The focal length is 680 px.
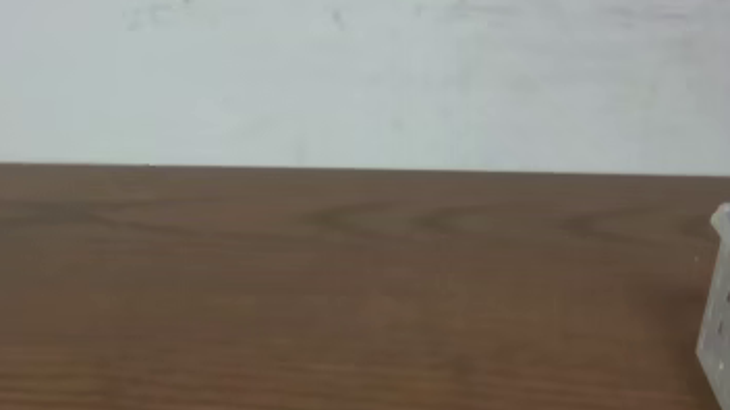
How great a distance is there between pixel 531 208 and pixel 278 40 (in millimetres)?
254

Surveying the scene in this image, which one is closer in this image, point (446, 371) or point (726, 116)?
point (446, 371)

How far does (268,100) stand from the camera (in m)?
0.60

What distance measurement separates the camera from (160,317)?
411 mm

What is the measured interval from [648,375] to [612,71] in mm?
303

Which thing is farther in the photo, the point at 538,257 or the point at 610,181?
the point at 610,181

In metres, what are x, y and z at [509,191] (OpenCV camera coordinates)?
(0.125, -0.011, 0.591)

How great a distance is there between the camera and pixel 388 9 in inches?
22.31

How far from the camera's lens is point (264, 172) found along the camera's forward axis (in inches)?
24.20

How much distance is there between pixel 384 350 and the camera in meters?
0.39

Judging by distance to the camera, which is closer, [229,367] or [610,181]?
[229,367]

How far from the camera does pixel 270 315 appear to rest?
41.6 centimetres

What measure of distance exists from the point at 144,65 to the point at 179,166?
94mm

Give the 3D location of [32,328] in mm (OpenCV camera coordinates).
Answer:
(-202, 75, 399)

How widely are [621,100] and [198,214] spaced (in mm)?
373

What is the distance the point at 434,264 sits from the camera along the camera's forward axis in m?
0.47

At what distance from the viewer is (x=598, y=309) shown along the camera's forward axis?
0.43m

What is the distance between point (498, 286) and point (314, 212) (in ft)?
0.56

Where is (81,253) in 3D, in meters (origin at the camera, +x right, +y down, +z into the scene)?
(-0.204, 0.035, 0.481)

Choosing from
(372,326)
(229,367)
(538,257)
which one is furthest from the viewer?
(538,257)

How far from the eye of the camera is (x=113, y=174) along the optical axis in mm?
609

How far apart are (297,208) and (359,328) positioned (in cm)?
17.3

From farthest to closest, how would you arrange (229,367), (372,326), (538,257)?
(538,257), (372,326), (229,367)
